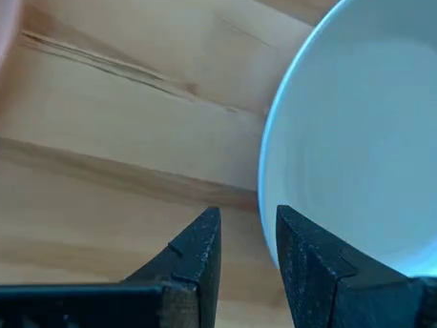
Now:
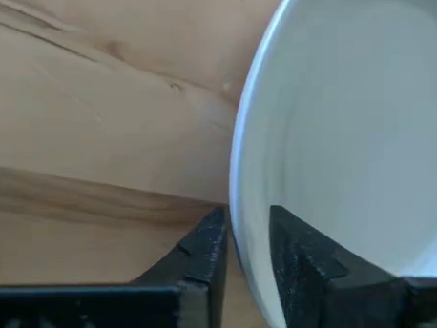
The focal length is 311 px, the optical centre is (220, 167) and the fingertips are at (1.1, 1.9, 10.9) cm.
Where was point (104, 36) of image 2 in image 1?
[186, 81]
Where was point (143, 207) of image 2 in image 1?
[205, 192]
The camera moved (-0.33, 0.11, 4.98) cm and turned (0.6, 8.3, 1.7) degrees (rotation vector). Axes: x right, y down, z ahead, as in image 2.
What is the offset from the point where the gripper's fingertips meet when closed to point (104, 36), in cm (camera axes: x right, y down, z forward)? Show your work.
Match in image 1: (186, 81)
Lens distortion: small
With the camera's turn undone = (186, 81) rotated by (-0.6, -8.3, -1.7) degrees = (137, 84)
Parallax in y = 84 − 36 = 48 px
Pixels from centre = 84 − 167 = -83 px
Depth = (focal length × move down − pixels from centre × move ahead) / parallax = (311 × 0.11 − (-83) × 4.98) / 48 = (34.21 − (-413.34)) / 48 = 447.55 / 48 = 9.3 cm
Right of the camera = (x − centre x) × depth / focal length = (104 − 220) × 9.3 / 311 = -3.5 cm
Down from the camera = (y − centre y) × depth / focal length = (36 − 167) × 9.3 / 311 = -3.9 cm
Offset = (right, down, depth) − fingertips = (-3.5, -3.9, 9.3) − (1.1, 1.9, 10.9) = (-4.6, -5.8, -1.6) cm
If I closed now, would that point be between the fingertips? no
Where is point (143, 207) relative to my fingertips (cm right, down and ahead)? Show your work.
Match in image 1: (205, 192)
Lens distortion: small
With the camera's turn undone = (205, 192) rotated by (-0.6, -8.3, -1.7) degrees = (160, 197)
Parallax in x = 160 − 143 = 17 px
Pixels from centre = 160 − 220 = -60 px
Depth = (focal length × move right − pixels from centre × move ahead) / parallax = (311 × (-0.33) − (-60) × 4.98) / 17 = (-102.63 − (-298.8)) / 17 = 196.17 / 17 = 11.5 cm
Right of the camera = (x − centre x) × depth / focal length = (143 − 220) × 11.5 / 311 = -2.8 cm
Down from the camera = (y − centre y) × depth / focal length = (207 − 167) × 11.5 / 311 = 1.5 cm
Offset = (right, down, depth) − fingertips = (-2.8, 1.5, 11.5) − (1.1, 1.9, 10.9) = (-3.9, -0.4, 0.6) cm
If I closed now, would that point be between the fingertips? maybe
